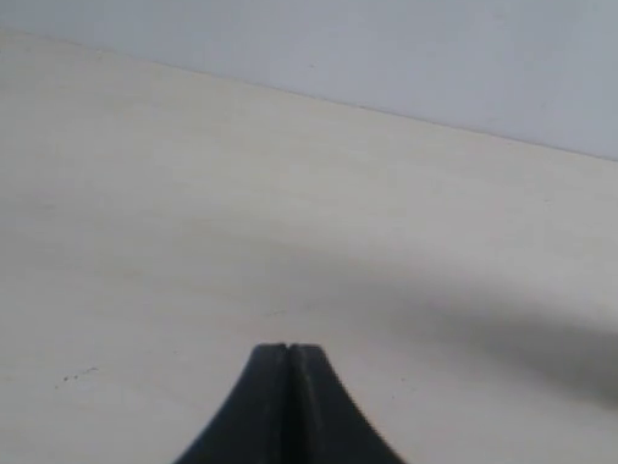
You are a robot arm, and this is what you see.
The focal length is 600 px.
Q: How far into the scene is pixel (352, 416), counting from the camera (centimetres)?
A: 8.9
Q: What is the depth value of pixel (260, 18) (centimetres)?
A: 62.3
Q: Roughly how far is pixel (260, 18) from pixel (617, 404) in the actual scene (centimetres)?
A: 47.3
Q: What's the distance from my viewpoint to pixel (617, 404) (centimetres)?
A: 37.7
Q: What's the distance to pixel (312, 236) from the camera position (centimetres)?
A: 45.4
Q: Could you estimate how far pixel (551, 349) is from the camera (centimetres)?
A: 40.5
